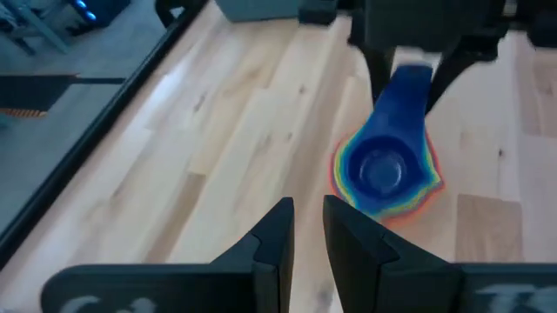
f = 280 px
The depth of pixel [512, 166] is 253 mm.
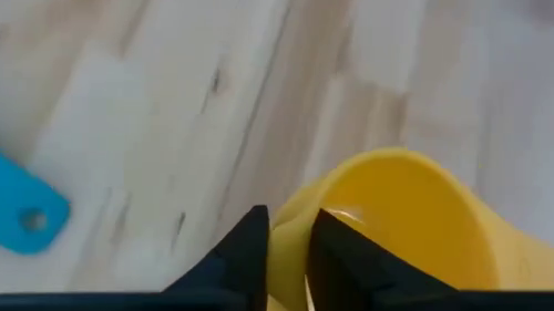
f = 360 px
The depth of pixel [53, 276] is 154 mm.
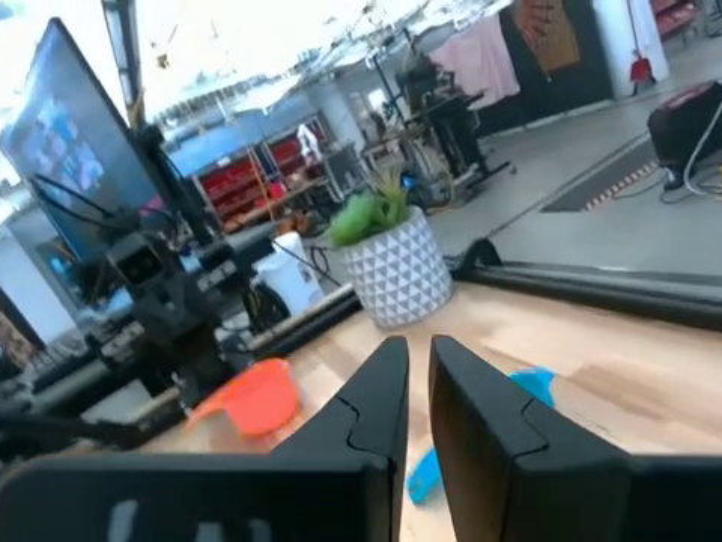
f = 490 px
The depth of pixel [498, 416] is 69 mm.
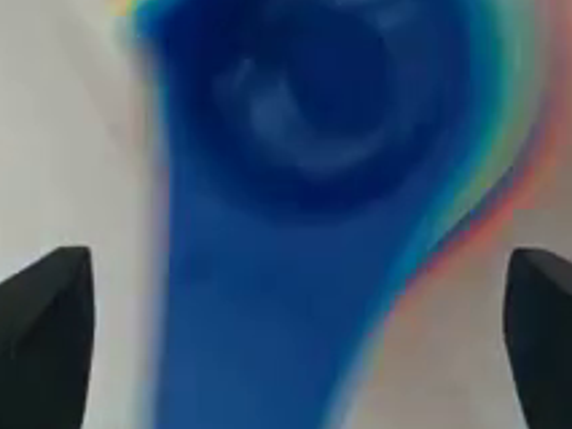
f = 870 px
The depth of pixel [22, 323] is 81 mm.
